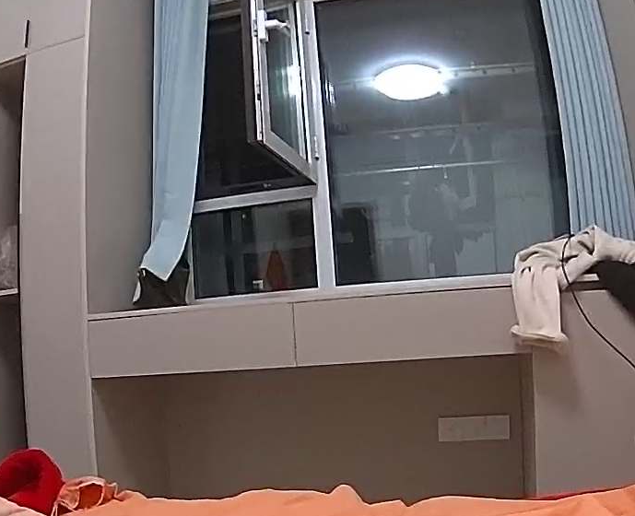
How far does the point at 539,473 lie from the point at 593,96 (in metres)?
1.403

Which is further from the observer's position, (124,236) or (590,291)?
(124,236)

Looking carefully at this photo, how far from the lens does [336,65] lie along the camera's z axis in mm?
2987

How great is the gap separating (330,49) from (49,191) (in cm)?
140.5

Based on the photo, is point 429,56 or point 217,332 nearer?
point 217,332

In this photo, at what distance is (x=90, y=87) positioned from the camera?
236.5cm

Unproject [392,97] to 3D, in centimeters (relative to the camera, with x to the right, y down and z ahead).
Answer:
(32.4, -70.8, 293.2)

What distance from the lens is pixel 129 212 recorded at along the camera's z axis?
253.3cm

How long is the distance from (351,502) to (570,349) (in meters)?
0.838

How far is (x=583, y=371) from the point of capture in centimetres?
179.0

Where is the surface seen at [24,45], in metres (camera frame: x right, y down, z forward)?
(-1.126, -0.872, 2.434)

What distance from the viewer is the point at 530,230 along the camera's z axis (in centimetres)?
274.2

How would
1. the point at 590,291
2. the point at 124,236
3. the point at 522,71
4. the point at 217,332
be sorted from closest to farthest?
the point at 590,291 → the point at 217,332 → the point at 124,236 → the point at 522,71

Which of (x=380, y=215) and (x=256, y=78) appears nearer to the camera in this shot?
(x=256, y=78)

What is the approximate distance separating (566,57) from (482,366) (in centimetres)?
121.5

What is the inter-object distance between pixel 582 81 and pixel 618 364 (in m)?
1.151

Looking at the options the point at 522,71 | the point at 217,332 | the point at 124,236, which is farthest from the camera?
the point at 522,71

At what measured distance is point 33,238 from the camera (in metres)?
2.278

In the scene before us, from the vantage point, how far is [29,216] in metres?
2.295

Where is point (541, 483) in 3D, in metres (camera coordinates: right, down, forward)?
(0.634, 0.612, 1.771)

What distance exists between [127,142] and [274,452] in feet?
4.364

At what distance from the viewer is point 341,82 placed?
2977mm

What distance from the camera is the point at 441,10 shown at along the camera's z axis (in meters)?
2.918
